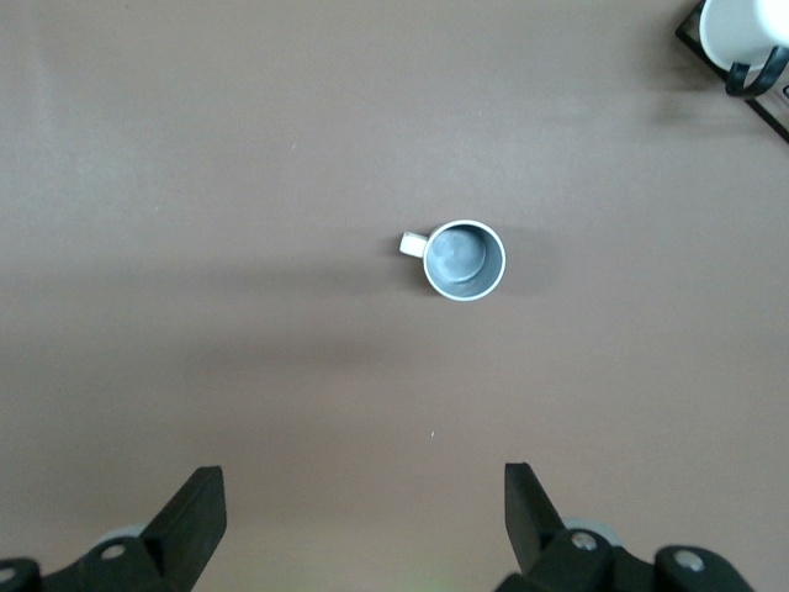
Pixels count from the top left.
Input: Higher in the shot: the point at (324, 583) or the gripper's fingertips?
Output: The gripper's fingertips
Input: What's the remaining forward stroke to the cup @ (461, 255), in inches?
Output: About 16.4 inches
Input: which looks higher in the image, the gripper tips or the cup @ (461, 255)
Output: The cup @ (461, 255)
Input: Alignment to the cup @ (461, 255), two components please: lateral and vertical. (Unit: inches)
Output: Right: 3.6 inches, then up: 2.4 inches
